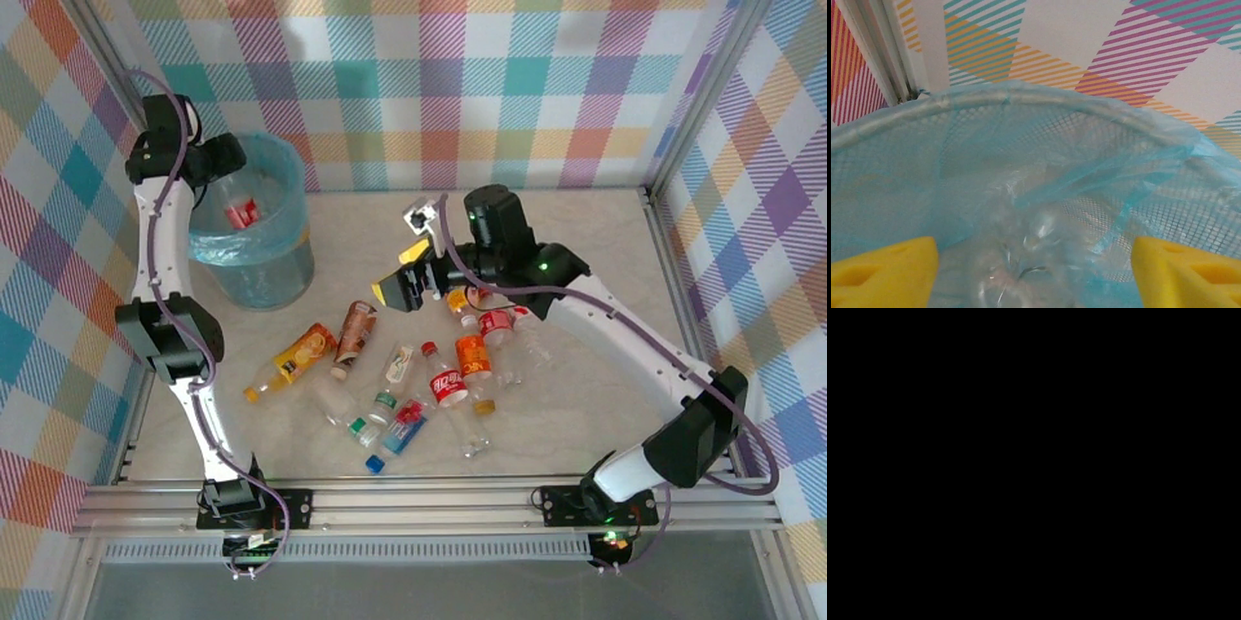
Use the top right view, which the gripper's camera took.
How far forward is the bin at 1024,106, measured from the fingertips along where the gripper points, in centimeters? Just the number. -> 5.7
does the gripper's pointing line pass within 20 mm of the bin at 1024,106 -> No
